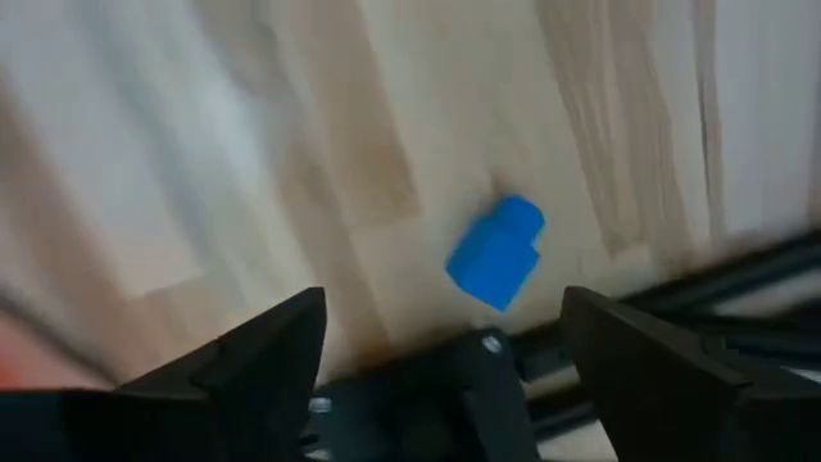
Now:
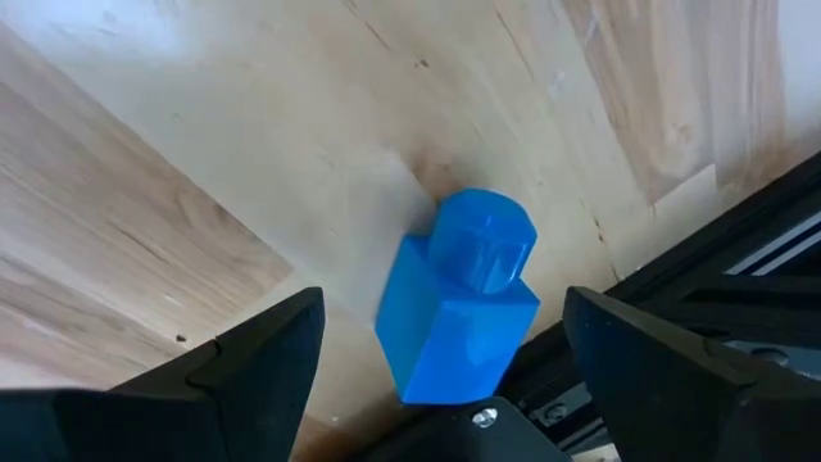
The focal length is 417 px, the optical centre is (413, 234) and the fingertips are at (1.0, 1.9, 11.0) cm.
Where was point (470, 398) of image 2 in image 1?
[493, 300]
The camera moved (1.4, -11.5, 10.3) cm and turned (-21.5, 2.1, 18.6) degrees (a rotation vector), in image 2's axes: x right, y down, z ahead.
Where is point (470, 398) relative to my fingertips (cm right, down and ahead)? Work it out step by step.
Match in image 1: (493, 300)
Lens distortion: small
Without the rotation = (493, 300) rotated by (21.5, -2.1, -18.6) degrees = (470, 117)
Disparity in y = 117 - 398 = -281 px
Pixels from centre = 117 - 234 = -117 px
Depth = (focal length · move down - pixels from centre · move ahead) / disparity = (417 · (-11.5) - (-117) · 10.3) / (-281) = (-4795.5 - (-1205.1)) / (-281) = -3590.4 / (-281) = 12.8 cm
Right of the camera = (x - centre x) · depth / focal length = (470 - 413) · 12.8 / 417 = 1.7 cm
Down from the camera = (y - centre y) · depth / focal length = (398 - 234) · 12.8 / 417 = 5.0 cm
Offset = (right, down, depth) - fingertips = (1.7, 5.0, 12.8) - (1.0, 1.9, 11.0) = (0.7, 3.1, 1.8) cm
Between the fingers? no
